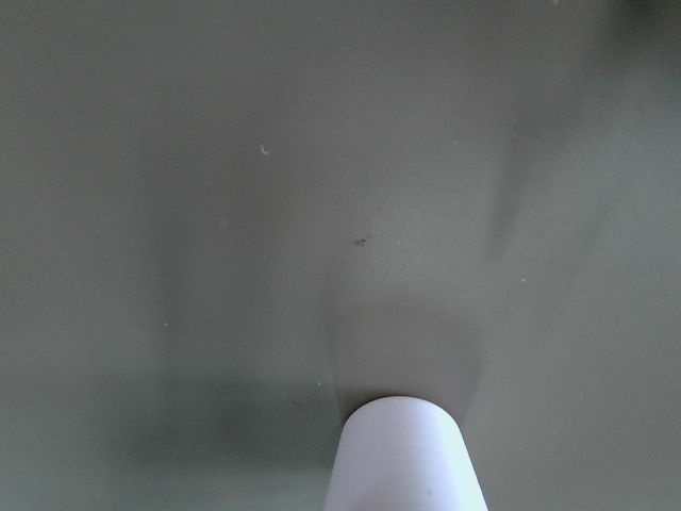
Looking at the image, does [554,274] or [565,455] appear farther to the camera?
[565,455]

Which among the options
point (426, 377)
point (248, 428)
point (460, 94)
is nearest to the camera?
point (460, 94)

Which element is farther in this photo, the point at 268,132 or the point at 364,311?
the point at 364,311

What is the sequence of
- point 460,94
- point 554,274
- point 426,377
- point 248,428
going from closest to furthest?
point 460,94 < point 554,274 < point 426,377 < point 248,428

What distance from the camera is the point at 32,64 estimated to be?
0.17 meters

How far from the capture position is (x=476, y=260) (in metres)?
0.20

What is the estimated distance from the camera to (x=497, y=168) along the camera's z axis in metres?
0.18

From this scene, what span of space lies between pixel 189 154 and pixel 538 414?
195mm

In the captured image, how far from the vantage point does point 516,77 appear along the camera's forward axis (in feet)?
0.53

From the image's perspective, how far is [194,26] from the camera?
0.522 feet

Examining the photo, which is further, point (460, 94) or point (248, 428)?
point (248, 428)

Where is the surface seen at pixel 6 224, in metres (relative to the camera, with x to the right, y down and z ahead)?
(-0.136, -0.012, 0.200)

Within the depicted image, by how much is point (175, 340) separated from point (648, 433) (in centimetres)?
22.9

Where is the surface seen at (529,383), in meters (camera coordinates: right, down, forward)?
(0.086, 0.059, 0.225)

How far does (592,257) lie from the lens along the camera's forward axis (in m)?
0.19

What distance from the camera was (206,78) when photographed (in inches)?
6.57

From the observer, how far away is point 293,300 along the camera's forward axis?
0.21m

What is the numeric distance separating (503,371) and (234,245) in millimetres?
131

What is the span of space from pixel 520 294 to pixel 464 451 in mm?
77

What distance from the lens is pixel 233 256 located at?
0.658 ft

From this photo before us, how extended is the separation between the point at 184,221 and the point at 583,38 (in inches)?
6.06

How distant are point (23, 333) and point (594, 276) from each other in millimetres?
252

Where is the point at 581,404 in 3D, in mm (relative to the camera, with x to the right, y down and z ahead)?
(112, 70, 229)
